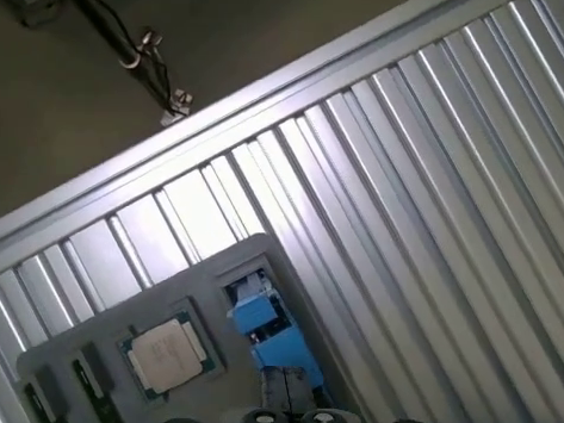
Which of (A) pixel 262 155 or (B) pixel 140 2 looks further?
(B) pixel 140 2

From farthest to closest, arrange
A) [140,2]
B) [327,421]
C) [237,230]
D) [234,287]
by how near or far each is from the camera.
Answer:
[140,2] > [237,230] > [234,287] > [327,421]

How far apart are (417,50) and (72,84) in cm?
104.9

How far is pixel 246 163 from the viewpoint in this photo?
13.61 inches

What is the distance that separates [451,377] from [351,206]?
0.14m

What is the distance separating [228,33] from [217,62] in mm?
79

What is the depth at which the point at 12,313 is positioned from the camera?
331 mm

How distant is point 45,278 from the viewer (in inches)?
13.11

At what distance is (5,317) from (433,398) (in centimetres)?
31.8

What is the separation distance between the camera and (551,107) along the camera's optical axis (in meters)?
0.36

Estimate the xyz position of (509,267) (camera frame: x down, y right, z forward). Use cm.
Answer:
(4.1, 16.6, 35.6)

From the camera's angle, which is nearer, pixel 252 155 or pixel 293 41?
pixel 252 155

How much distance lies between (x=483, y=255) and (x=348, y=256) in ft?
0.32

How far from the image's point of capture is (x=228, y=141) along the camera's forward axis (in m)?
0.34

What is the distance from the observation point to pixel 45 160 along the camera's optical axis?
1.15 meters

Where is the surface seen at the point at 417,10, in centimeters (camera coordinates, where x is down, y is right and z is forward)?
(-15.2, 10.2, 35.6)

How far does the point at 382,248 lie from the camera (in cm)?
34.9

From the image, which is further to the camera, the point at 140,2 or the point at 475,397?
the point at 140,2

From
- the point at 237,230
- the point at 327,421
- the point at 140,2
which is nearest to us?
the point at 327,421

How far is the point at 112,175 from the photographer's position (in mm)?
338

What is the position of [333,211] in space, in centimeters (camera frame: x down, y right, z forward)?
(0.0, 3.7, 34.8)

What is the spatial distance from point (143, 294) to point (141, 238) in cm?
4.1

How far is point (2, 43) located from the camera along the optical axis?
1.16 metres
